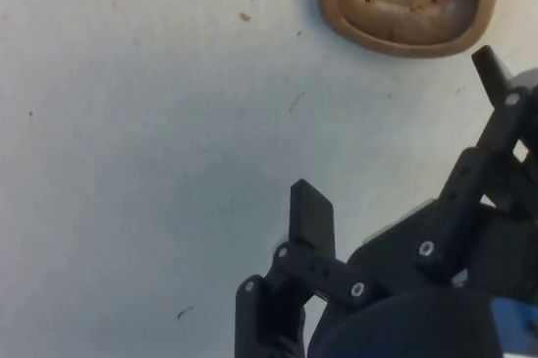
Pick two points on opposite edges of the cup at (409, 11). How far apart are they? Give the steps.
Actual span ≈ 7.5 cm
Opposite edges: (321, 11), (492, 11)
Apparent span = 492 - 321 = 171 px
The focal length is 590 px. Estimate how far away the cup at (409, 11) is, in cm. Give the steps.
Distance = focal length · actual span / apparent span = 590 · 7.5 / 171 = 25.9 cm
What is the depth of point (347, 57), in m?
0.292
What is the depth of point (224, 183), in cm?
33.9
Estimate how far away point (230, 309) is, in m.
0.403
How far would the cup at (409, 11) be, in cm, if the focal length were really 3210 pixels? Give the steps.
Distance = focal length · actual span / apparent span = 3210 · 7.5 / 171 = 140.8 cm
